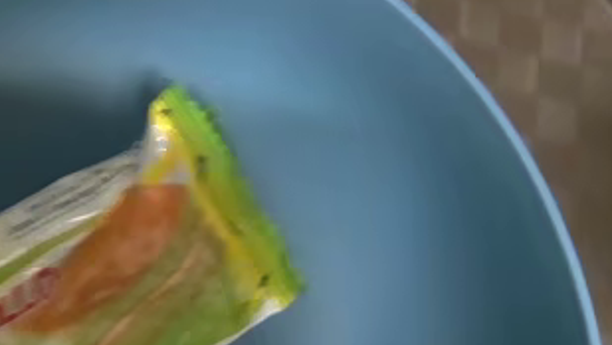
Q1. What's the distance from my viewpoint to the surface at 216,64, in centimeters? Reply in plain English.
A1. Somewhere near 15.3 centimeters.

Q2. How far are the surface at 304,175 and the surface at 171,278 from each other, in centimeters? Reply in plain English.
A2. Close to 4.3 centimeters.

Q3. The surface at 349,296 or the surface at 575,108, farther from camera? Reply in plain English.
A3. The surface at 575,108 is deeper.

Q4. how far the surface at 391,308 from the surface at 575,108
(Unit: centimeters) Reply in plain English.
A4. It comes to 8.4 centimeters.

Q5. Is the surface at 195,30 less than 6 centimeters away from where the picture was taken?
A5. No

